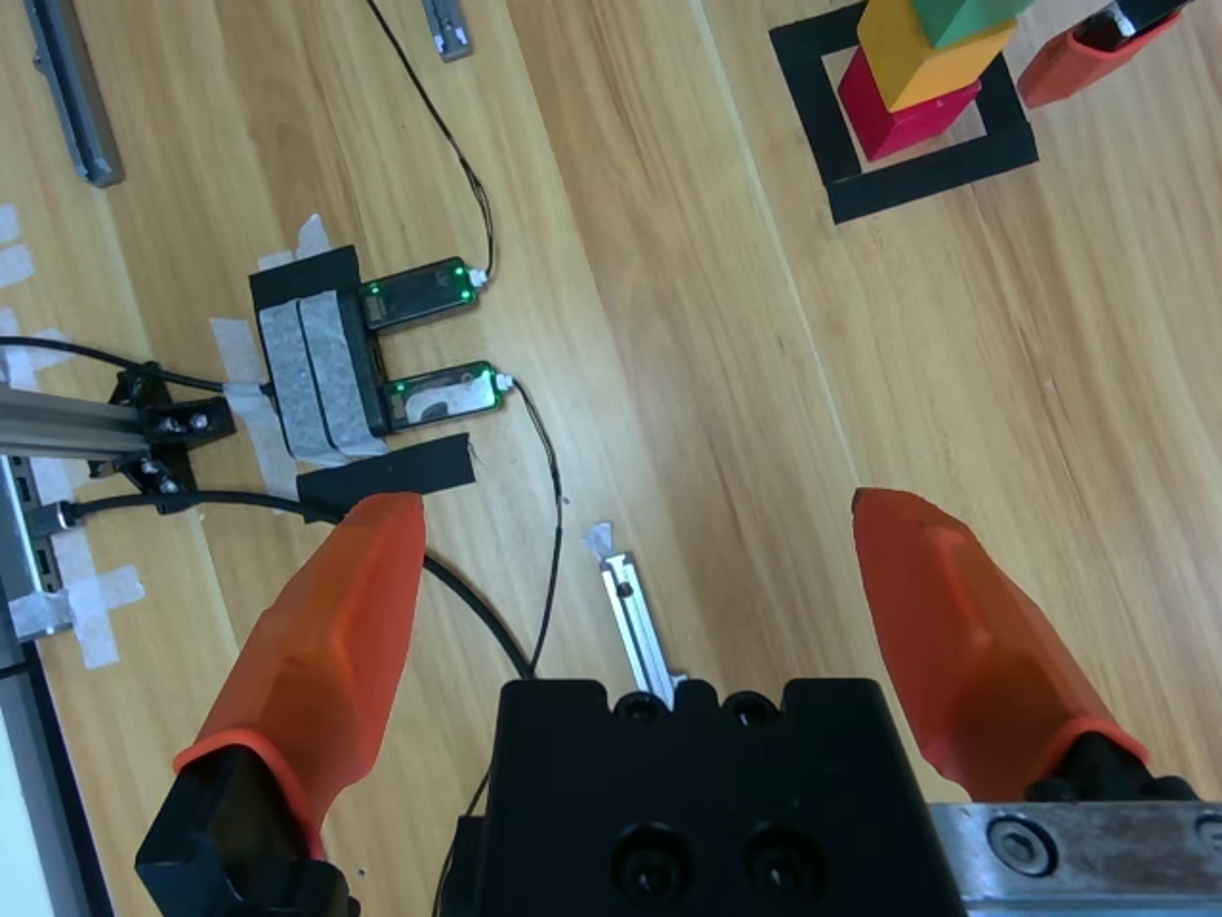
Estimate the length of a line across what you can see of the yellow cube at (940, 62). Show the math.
Physical size ≈ 4.9 cm
Edge pixels: (863, 48), (983, 70)
Size in pixels = √((983 − 863)² + (70 − 48)²) = 122 px
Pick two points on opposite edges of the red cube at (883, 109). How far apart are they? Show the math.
Physical size ≈ 5.1 cm
Edge pixels: (840, 97), (947, 127)
Size in pixels = √((947 − 840)² + (127 − 97)²) = 111 px
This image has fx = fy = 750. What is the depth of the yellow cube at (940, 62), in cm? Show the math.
Distance = focal length × physical size / size in pixels = 750 × 4.9 / 122 = 30.1 cm
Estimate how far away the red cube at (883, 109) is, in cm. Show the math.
Distance = focal length × physical size / size in pixels = 750 × 5.1 / 111 = 34.5 cm
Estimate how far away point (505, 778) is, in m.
0.074
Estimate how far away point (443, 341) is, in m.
0.370
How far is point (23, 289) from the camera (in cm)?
38.0
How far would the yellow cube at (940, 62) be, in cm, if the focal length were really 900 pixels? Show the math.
Distance = focal length × physical size / size in pixels = 900 × 4.9 / 122 = 36.1 cm
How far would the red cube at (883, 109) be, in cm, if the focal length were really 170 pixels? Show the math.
Distance = focal length × physical size / size in pixels = 170 × 5.1 / 111 = 7.8 cm
